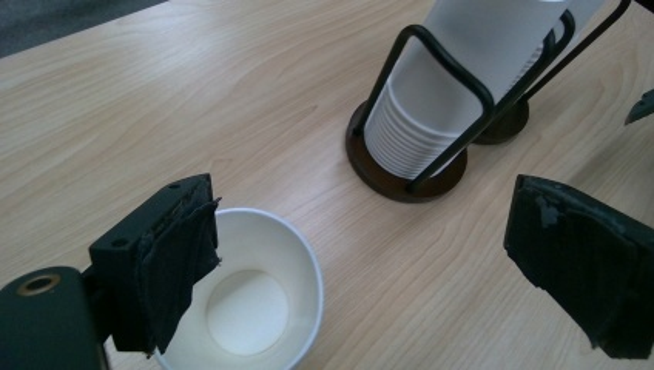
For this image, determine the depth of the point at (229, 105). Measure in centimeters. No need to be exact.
It's roughly 29 cm from the lens.
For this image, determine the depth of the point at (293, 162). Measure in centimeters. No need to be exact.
It's roughly 28 cm from the lens.
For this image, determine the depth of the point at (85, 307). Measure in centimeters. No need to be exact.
It's roughly 5 cm from the lens.
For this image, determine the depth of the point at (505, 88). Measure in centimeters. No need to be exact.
It's roughly 20 cm from the lens.
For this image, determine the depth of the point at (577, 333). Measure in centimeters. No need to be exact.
It's roughly 25 cm from the lens.
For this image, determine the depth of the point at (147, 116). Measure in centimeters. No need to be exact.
It's roughly 28 cm from the lens.
